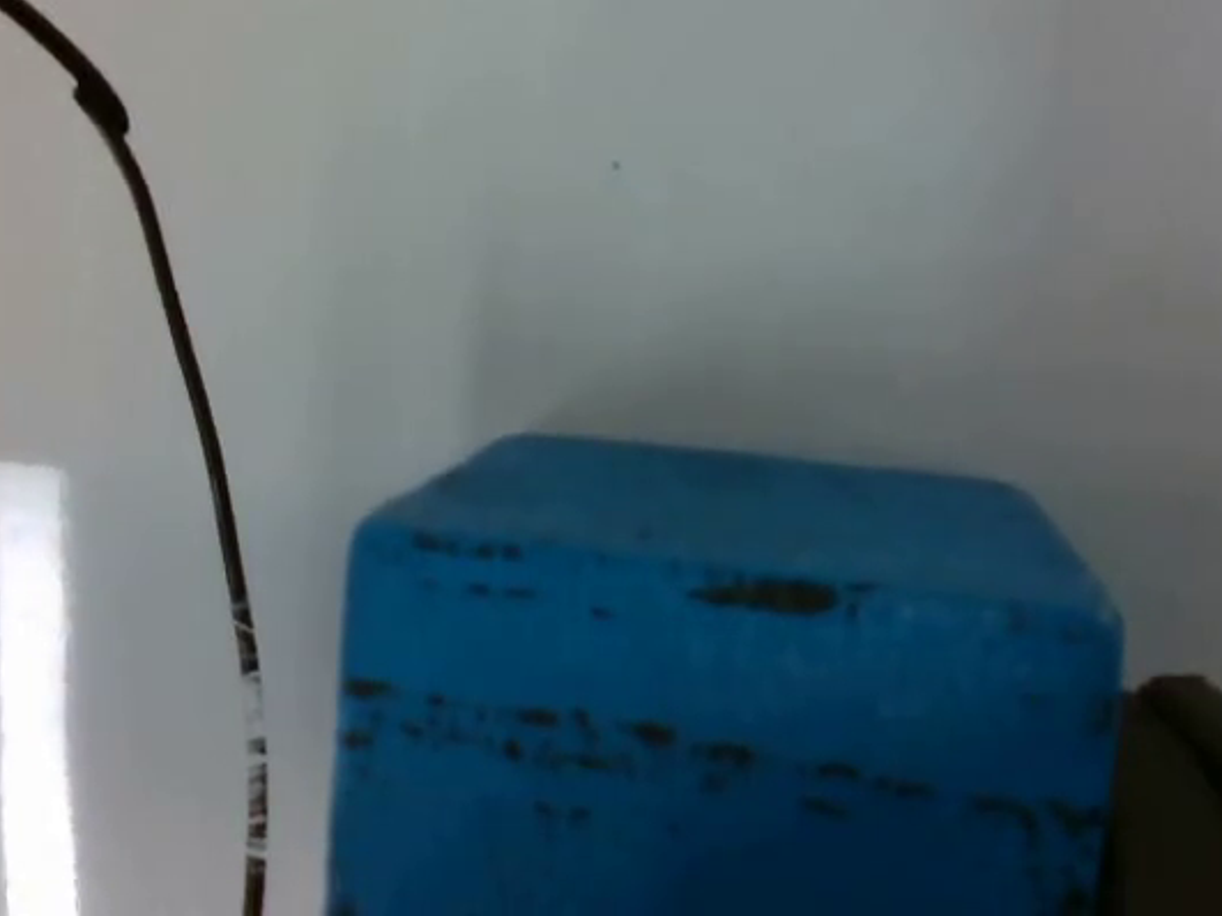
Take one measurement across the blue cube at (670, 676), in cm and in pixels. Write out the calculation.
Actual size: about 5.2 cm
Edge pixels: (341, 676), (1119, 676)
Apparent size = 1119 - 341 = 778 px
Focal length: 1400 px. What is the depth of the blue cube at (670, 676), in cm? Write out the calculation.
Distance from the camera = focal length * actual size / apparent size = 1400 * 5.2 / 778 = 9.4 cm
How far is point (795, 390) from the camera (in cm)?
14.2
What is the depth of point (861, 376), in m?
0.140
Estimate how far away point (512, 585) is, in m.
0.097
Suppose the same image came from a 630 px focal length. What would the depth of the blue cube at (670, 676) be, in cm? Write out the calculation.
Distance from the camera = focal length * actual size / apparent size = 630 * 5.2 / 778 = 4.2 cm
